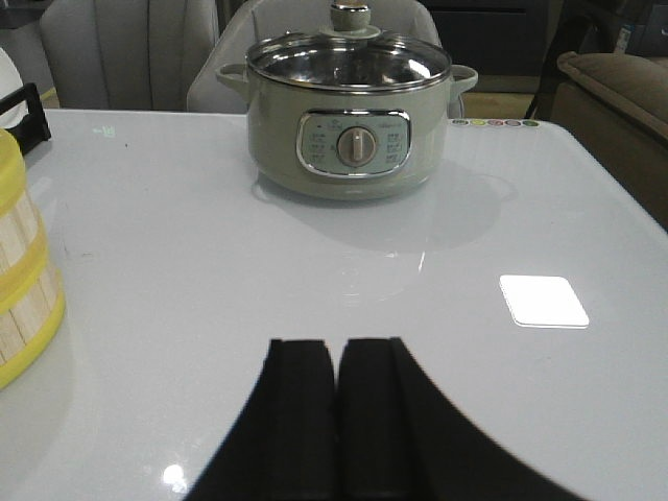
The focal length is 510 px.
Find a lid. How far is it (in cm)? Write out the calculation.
Pixel: (388, 62)
Endpoints: (249, 64), (450, 60)
Size in the image = sqrt((450 - 249)^2 + (64 - 60)^2) = 201 px
Real size: about 23.3 cm
Depth = focal length * real size / size in the image = 510 * 23.3 / 201 = 59.1 cm
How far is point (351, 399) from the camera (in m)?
0.099
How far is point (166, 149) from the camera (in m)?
0.729
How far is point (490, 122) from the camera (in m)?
0.840
